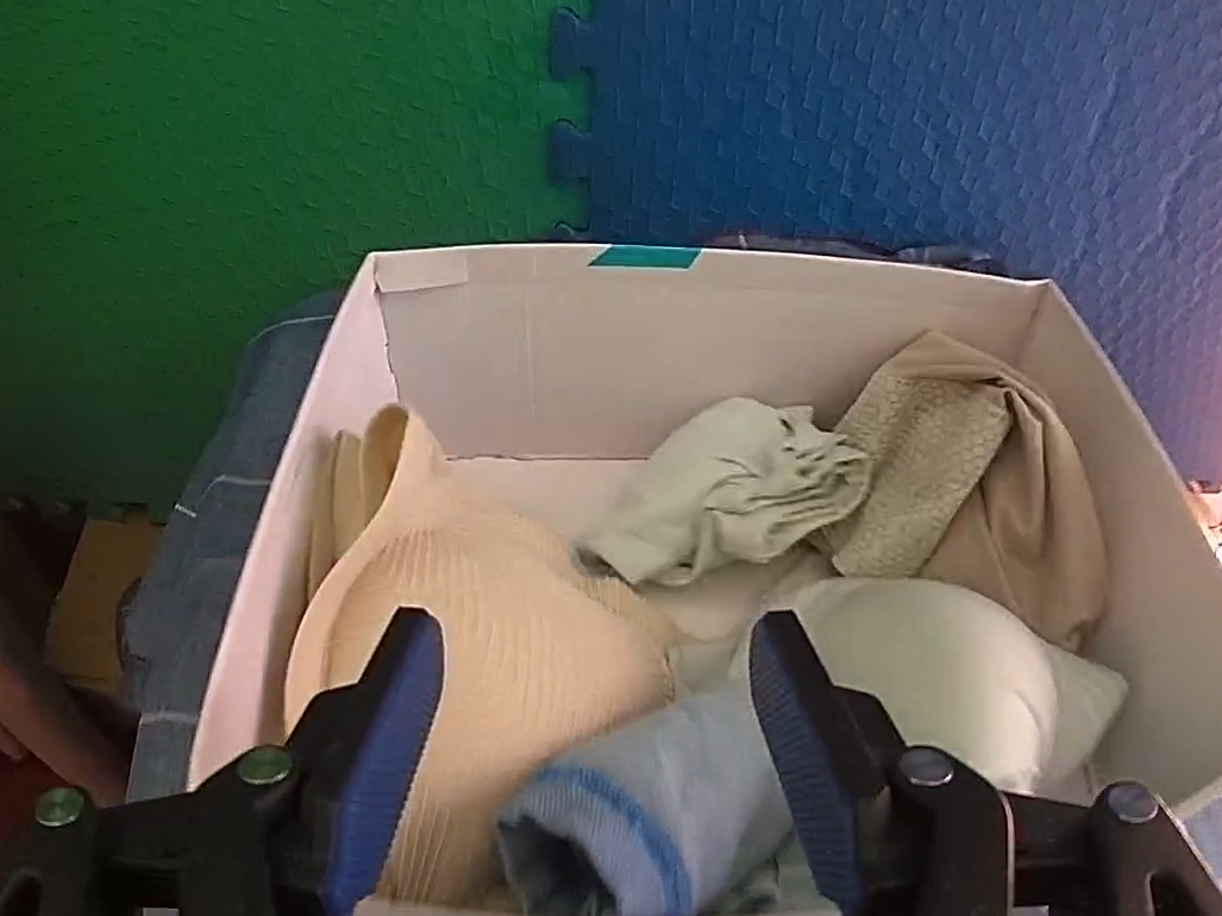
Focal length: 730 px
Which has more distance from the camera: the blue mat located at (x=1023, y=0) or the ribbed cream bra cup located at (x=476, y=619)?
I'd go with the blue mat.

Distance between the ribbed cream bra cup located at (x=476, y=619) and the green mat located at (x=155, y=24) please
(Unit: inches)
15.7 inches or so.

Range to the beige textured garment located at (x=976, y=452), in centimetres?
Roughly 24.1 centimetres.

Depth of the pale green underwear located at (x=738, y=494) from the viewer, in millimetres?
It's 271 millimetres away.

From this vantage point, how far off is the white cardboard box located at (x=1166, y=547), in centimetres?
Estimated at 19.3 centimetres.

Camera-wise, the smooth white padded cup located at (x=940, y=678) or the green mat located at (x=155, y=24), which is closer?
Closer: the smooth white padded cup

